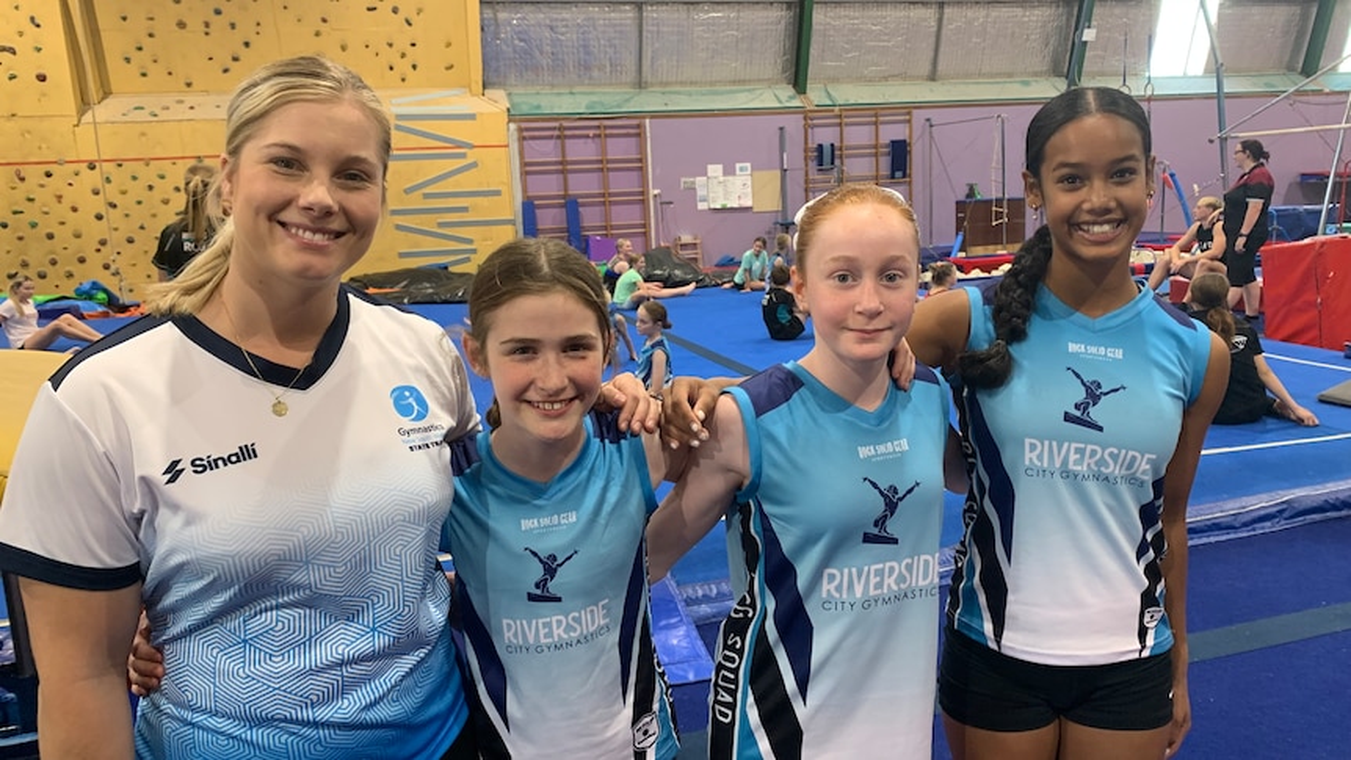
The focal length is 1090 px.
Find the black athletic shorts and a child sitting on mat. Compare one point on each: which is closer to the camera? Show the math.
Black athletic shorts: at (1050, 690), depth ≈ 156.3 cm
Child sitting on mat: at (1242, 359), depth ≈ 457.4 cm
Comparison: 156.3 < 457.4
Closer to the camera: black athletic shorts
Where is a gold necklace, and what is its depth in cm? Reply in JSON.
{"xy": [276, 397], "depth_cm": 126.9}
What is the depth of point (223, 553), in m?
1.212
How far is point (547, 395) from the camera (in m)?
1.385
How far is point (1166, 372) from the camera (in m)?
1.569
